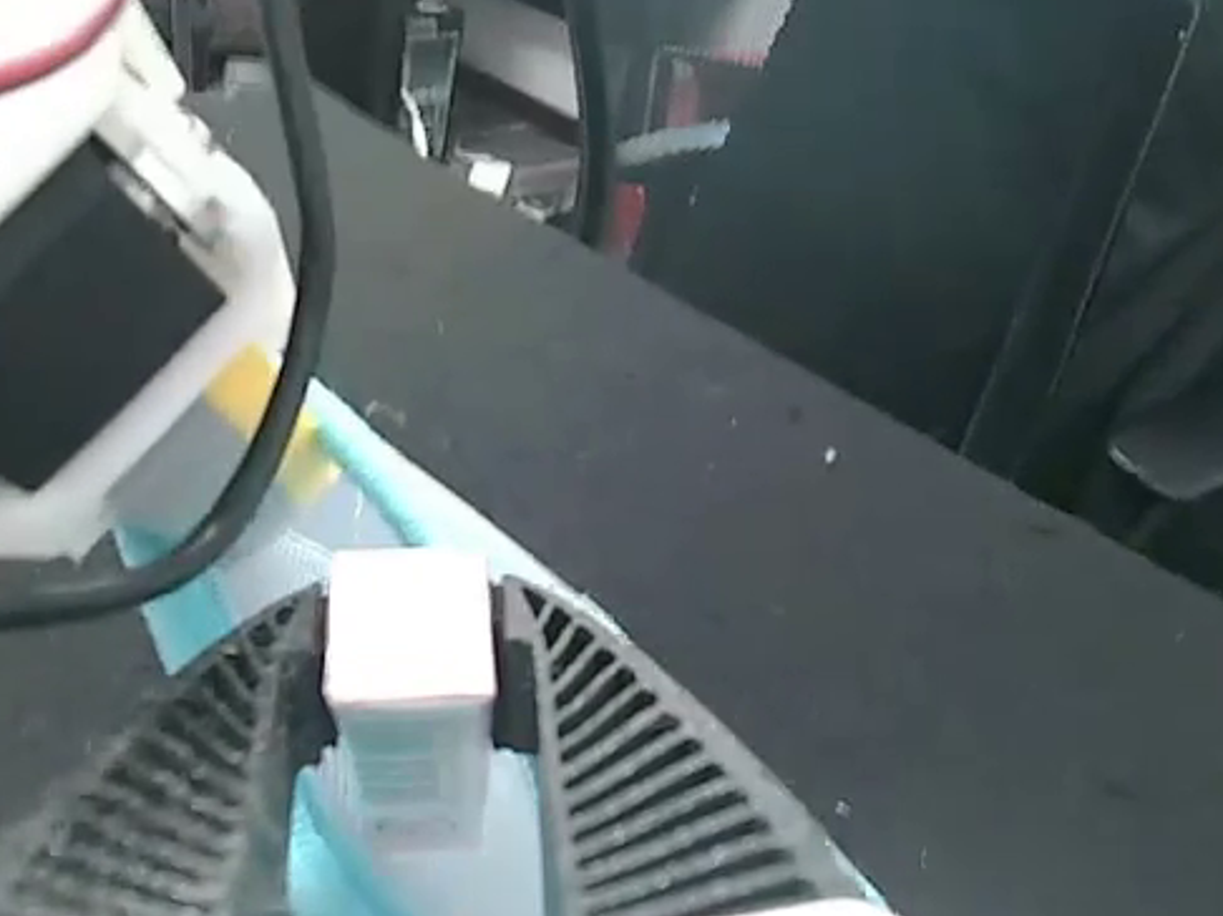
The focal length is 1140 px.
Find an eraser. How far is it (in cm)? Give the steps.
Pixel: (411, 710)
Edges: (325, 702), (494, 702)
Span in pixels = 494 − 325 = 169 px
Physical span ≈ 1.7 cm
Distance from the camera = focal length × physical span / span in pixels = 1140 × 1.7 / 169 = 11.5 cm
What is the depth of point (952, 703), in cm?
35.1
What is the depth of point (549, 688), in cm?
11.1
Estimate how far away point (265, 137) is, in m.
0.635
